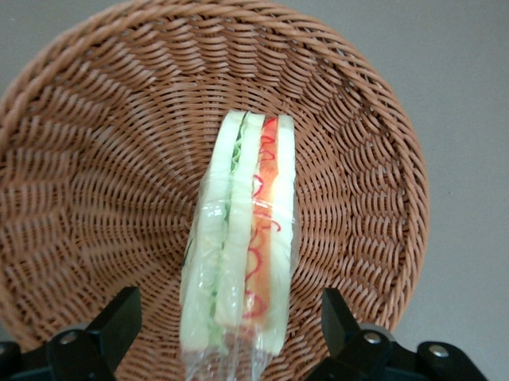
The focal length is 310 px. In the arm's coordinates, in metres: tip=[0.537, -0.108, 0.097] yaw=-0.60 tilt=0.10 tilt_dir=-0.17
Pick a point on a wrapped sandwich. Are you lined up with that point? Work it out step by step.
Wrapped sandwich: at (242, 247)
Spot straight below the gripper: (233, 293)
Offset right in the image ≈ 0.005 m
Offset up in the image ≈ 0.028 m
Image right, in the arm's axes = (cos(yaw), sin(yaw)) = (cos(-0.60), sin(-0.60)) = (0.825, -0.565)
Image up, in the arm's axes = (-sin(yaw), cos(yaw)) = (0.565, 0.825)
Move = offset right · image right + offset up · image up = 0.005 · (0.825, -0.565) + 0.028 · (0.565, 0.825) = (0.020, 0.020) m
Target = tip + move = (0.537, -0.108) + (0.020, 0.020) = (0.557, -0.088) m
Length of the move = √(0.020² + 0.020²) = 0.028 m
Lined up (within 0.02 m)? 0.028 ≥ 0.02, so no
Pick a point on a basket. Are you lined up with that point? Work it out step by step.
Basket: at (95, 159)
Spot straight below the gripper: (233, 293)
Offset right in the image ≈ -0.098 m
Offset up in the image ≈ 0.071 m
Image right, in the arm's axes = (cos(yaw), sin(yaw)) = (cos(-0.60), sin(-0.60)) = (0.825, -0.565)
Image up, in the arm's axes = (-sin(yaw), cos(yaw)) = (0.565, 0.825)
Move = offset right · image right + offset up · image up = -0.098 · (0.825, -0.565) + 0.071 · (0.565, 0.825) = (-0.041, 0.114) m
Target = tip + move = (0.537, -0.108) + (-0.041, 0.114) = (0.496, 0.006) m
Length of the move = √((-0.041)² + 0.114²) = 0.121 m
Lined up (within 0.02 m)? 0.121 ≥ 0.02, so no
